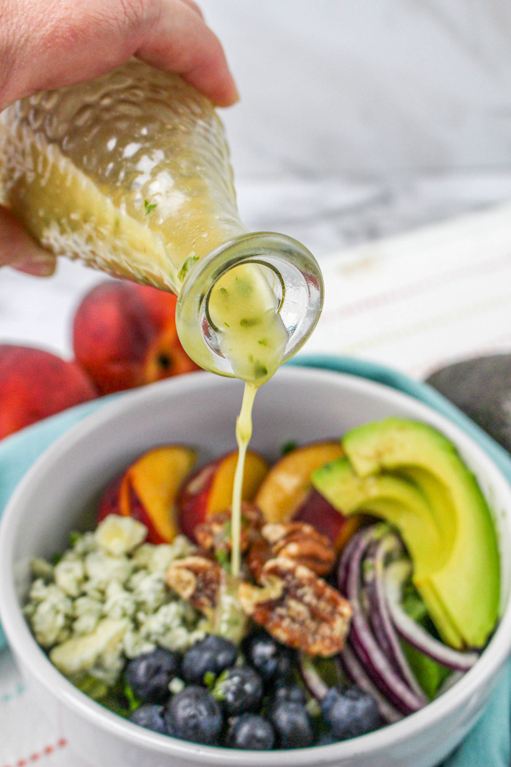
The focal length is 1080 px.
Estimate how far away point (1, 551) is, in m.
0.282
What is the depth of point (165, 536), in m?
0.311
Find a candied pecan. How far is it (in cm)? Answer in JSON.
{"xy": [298, 607], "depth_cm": 28.3}
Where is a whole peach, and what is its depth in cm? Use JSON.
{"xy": [128, 337], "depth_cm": 39.0}
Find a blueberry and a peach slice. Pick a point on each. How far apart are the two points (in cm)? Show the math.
Blueberry: pixel (349, 712), depth ≈ 27.0 cm
Peach slice: pixel (155, 490), depth ≈ 31.8 cm
Offset in the image plane ≈ 7.3 cm
Depth offset = 31.8 - 27.0 = 4.8 cm
Straight-line distance = √(offset in the image plane² + depth offset²) = √(7.3² + 4.8²) = 8.7 cm
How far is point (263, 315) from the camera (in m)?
0.231
